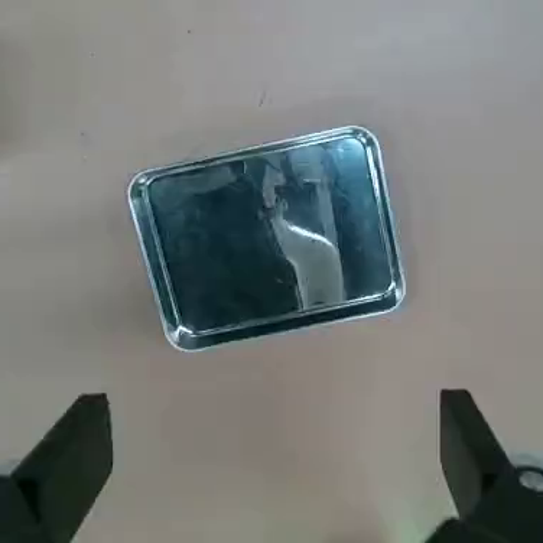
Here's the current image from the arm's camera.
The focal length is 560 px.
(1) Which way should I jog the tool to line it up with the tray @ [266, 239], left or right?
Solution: That's left.
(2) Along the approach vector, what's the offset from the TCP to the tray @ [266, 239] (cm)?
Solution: 44 cm forward.
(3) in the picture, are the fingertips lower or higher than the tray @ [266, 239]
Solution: The fingertips are lower in the picture.
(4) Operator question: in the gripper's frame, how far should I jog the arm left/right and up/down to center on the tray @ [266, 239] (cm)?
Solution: Move the gripper 4 cm left and 4 cm down.
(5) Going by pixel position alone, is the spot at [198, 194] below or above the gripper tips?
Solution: The spot at [198, 194] appears above the gripper tips in the image.
